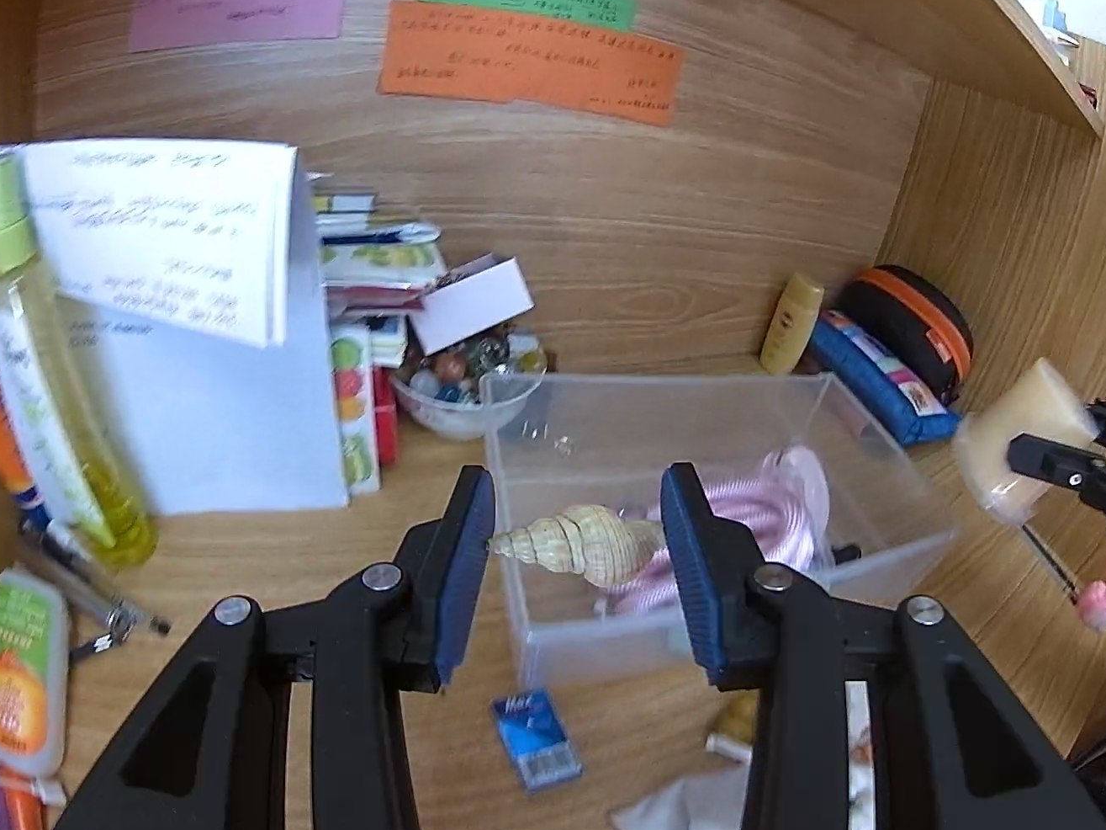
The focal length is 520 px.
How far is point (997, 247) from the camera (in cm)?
38.0
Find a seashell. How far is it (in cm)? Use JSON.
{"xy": [601, 546], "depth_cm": 11.5}
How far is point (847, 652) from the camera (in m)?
0.061
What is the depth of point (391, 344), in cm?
25.7
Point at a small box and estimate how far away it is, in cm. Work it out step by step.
Position in the image: (489, 292)
Opposite edges: (453, 269), (480, 330)
Size in pixels = √((480 − 453)² + (330 − 269)²) = 67 px
Actual size ≈ 4.1 cm
Depth = focal length × actual size / size in pixels = 520 × 4.1 / 67 = 31.8 cm
